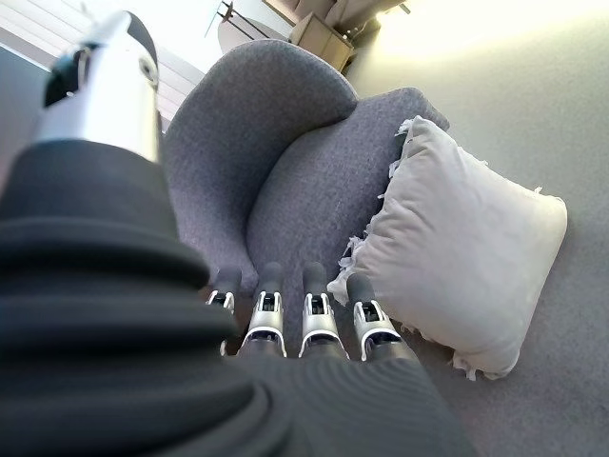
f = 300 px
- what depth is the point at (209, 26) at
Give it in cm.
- 173.9 cm
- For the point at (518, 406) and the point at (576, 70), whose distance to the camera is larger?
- The point at (576, 70)
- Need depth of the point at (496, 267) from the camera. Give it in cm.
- 51.3 cm
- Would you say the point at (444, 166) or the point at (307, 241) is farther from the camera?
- The point at (307, 241)
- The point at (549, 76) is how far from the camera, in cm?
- 76.9 cm
